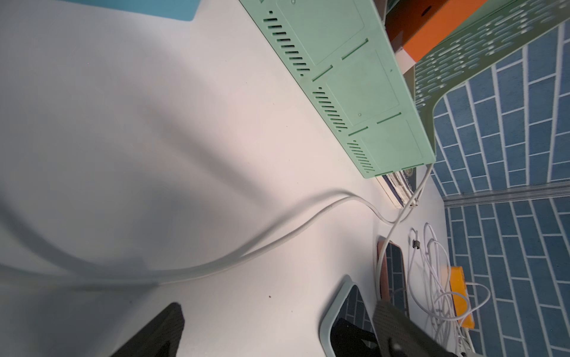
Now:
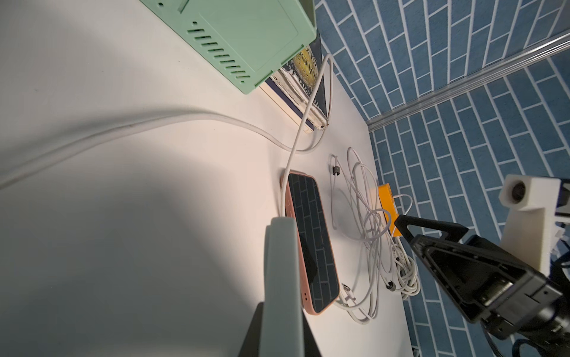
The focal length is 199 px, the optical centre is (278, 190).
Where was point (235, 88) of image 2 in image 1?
[360, 174]
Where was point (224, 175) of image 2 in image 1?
[352, 235]
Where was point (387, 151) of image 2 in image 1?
[463, 232]
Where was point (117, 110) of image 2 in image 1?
[319, 192]
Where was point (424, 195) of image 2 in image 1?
[506, 292]
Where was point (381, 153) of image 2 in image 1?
[456, 232]
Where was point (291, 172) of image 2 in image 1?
[389, 242]
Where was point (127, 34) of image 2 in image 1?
[325, 148]
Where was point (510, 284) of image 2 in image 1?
out of view
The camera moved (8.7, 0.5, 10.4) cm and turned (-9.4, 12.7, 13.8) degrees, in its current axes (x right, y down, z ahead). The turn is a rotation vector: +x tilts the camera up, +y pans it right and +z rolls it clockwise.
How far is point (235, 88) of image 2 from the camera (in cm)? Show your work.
Same point in image 1: (360, 174)
Lens distortion: small, but non-square pixels can throw off triangulation
Depth ≈ 20.7 cm
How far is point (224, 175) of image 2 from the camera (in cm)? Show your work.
Same point in image 1: (352, 235)
Lens distortion: small
Without the rotation = (352, 235) rotated by (9.4, -12.7, -13.8) degrees = (308, 188)
Disparity in x = 308 − 224 = 84 px
Pixels from centre = 308 − 278 = 30 px
Depth = (focal length × move right − pixels from centre × move ahead) ÷ disparity = (199 × 8.7 − 30 × 10.4) ÷ 84 = (1731.3 − 312) ÷ 84 = 1419.3 ÷ 84 = 16.9 cm
